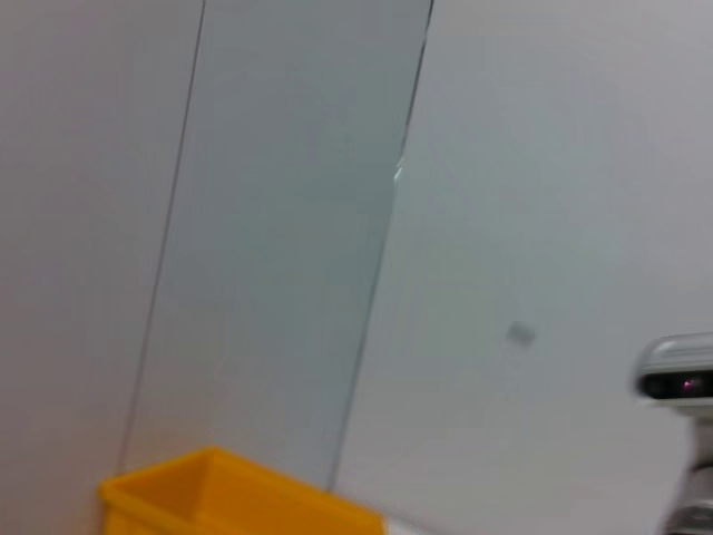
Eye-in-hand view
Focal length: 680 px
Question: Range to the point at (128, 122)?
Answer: The depth is 0.472 m.

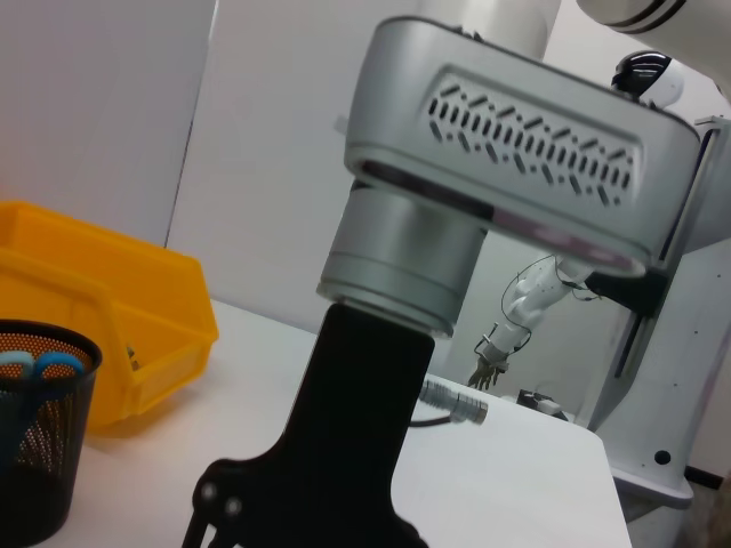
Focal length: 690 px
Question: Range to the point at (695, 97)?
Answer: The depth is 2.394 m.

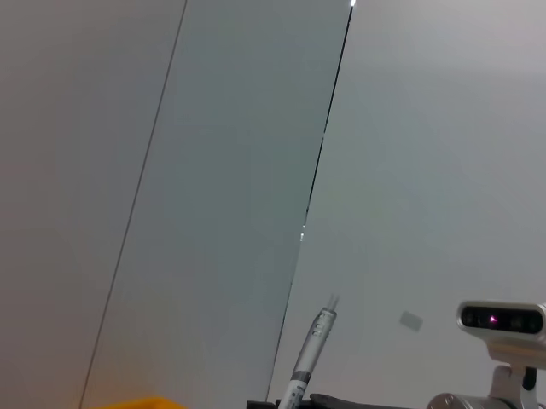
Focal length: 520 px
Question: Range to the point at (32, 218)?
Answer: The depth is 0.413 m.

